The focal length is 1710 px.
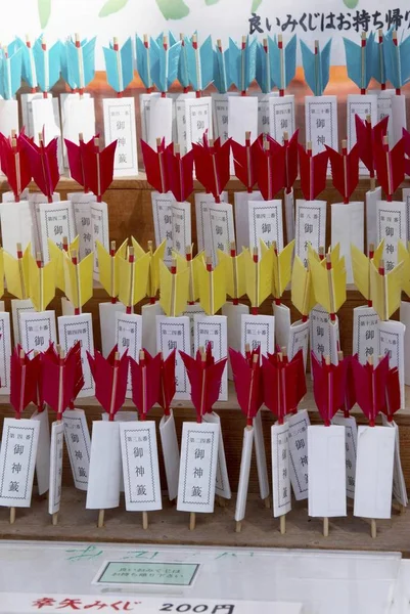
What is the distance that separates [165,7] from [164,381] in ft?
5.19

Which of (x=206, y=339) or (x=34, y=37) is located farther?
(x=34, y=37)

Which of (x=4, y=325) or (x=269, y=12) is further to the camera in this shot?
(x=269, y=12)

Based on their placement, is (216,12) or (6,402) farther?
(216,12)

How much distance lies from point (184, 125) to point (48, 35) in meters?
0.55

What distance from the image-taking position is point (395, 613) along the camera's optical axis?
3.30 meters

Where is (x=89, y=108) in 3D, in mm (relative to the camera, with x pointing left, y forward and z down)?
(322, 4768, -551)

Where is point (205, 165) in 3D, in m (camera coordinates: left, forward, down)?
(0.00, 4.15, -0.34)

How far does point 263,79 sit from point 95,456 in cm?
144

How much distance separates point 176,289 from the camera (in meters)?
3.89

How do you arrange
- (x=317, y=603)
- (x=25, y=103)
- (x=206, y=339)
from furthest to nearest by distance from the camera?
1. (x=25, y=103)
2. (x=206, y=339)
3. (x=317, y=603)

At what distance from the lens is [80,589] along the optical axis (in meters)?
3.47

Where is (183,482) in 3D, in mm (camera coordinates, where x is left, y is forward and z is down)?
(47, 3742, 383)

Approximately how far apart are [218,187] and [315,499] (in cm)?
89

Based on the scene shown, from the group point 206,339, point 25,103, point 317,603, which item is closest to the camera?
point 317,603

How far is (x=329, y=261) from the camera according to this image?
3.76 metres

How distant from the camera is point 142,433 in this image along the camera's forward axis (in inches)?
146

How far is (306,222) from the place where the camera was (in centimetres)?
418

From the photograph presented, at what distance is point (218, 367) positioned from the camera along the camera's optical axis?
3.68m

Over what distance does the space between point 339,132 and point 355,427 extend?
147 centimetres

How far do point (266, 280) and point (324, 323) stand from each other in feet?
0.65

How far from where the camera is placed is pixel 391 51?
179 inches

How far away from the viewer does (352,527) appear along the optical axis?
12.5 ft
